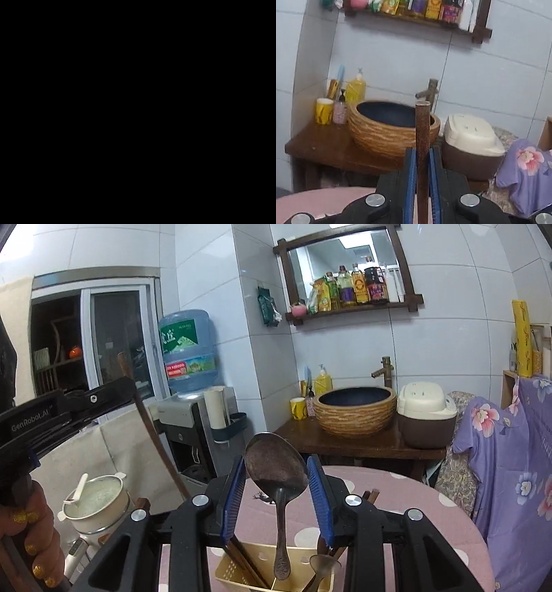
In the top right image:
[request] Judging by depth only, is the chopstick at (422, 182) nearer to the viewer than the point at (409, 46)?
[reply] Yes.
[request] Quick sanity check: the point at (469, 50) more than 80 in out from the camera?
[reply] No.
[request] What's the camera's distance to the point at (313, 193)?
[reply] About 0.605 m.
